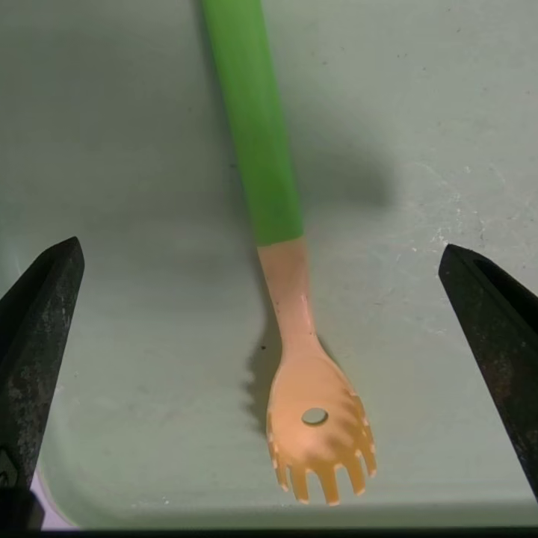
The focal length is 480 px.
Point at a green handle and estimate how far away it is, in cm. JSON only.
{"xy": [281, 202], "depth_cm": 13.5}
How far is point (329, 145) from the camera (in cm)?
14.1
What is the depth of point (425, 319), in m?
0.163
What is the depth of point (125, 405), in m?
0.182
